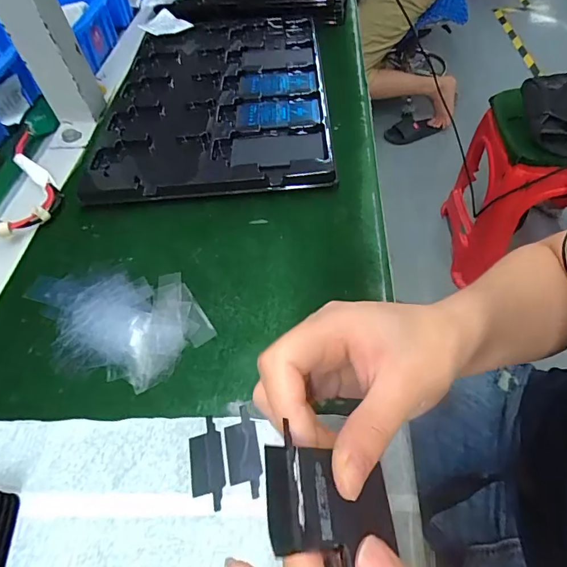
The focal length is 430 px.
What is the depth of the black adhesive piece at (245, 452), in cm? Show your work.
Edge pixels: (242, 404), (252, 498)
True span ≈ 5.6 cm
Span in the image = √((252 - 242)² + (498 - 404)²) = 95 px
Depth = focal length × true span / span in the image = 430 × 5.6 / 95 = 25.3 cm
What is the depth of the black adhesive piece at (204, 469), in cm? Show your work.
Edge pixels: (209, 416), (215, 511)
True span ≈ 5.5 cm
Span in the image = √((215 - 209)² + (511 - 416)²) = 95 px
Depth = focal length × true span / span in the image = 430 × 5.5 / 95 = 24.9 cm
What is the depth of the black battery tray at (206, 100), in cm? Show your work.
Edge pixels: (83, 160), (334, 159)
True span ≈ 28.1 cm
Span in the image = √((334 - 83)² + (160 - 159)²) = 251 px
Depth = focal length × true span / span in the image = 430 × 28.1 / 251 = 48.1 cm
